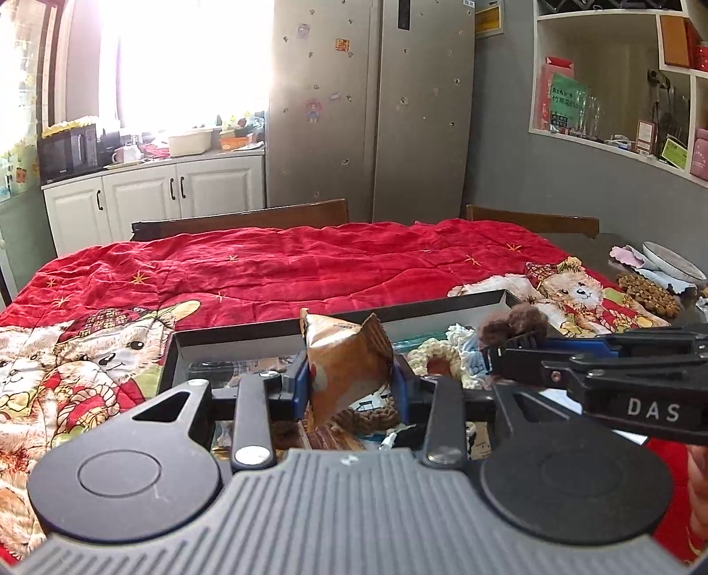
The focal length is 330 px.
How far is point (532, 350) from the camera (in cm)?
14.6
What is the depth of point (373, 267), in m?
0.42
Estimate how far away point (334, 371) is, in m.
0.13
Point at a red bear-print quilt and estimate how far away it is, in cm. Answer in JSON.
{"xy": [84, 336], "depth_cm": 26.2}
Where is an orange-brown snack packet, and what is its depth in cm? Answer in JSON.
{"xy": [350, 358], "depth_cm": 12.8}
